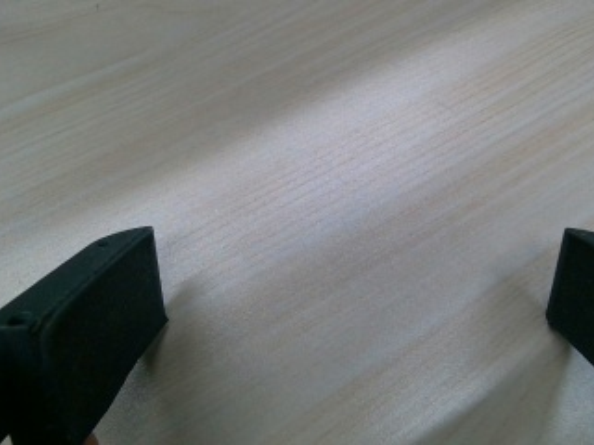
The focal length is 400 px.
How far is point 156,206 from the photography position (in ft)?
0.385

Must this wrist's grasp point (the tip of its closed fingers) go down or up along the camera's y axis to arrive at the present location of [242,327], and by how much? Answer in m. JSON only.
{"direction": "down", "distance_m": 0.019}

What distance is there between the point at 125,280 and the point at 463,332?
0.078 metres

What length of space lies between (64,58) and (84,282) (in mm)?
113

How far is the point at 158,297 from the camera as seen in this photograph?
0.301 feet

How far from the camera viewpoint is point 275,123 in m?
0.128

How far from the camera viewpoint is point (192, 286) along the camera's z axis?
0.107 m

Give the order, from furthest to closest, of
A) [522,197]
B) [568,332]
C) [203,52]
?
[203,52]
[522,197]
[568,332]

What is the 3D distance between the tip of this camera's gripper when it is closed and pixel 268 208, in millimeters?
26

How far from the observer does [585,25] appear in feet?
0.463

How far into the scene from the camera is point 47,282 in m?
0.066

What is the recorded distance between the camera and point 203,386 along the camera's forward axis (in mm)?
96

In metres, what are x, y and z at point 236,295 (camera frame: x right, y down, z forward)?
(-0.015, 0.019, 0.105)

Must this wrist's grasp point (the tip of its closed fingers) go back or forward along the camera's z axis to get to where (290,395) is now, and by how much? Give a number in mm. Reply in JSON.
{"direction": "back", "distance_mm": 19}

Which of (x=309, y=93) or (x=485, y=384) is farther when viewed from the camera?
(x=309, y=93)

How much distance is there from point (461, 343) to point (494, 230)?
0.110 feet

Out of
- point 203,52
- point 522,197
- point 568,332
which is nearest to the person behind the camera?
point 568,332

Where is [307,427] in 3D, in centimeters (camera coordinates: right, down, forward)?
(0.2, 4.7, 9.1)

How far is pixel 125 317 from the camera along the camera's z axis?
0.075 m

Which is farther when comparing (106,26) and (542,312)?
(106,26)

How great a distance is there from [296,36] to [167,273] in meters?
0.094

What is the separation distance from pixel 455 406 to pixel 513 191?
0.205 ft

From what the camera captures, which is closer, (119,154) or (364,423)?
(364,423)

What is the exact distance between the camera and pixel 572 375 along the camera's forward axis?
0.304 feet

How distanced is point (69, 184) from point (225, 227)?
49 mm

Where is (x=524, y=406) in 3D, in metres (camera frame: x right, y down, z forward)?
(0.053, 0.043, 0.090)

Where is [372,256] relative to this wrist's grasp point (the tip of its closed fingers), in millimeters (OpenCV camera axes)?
(5, 2, -5)
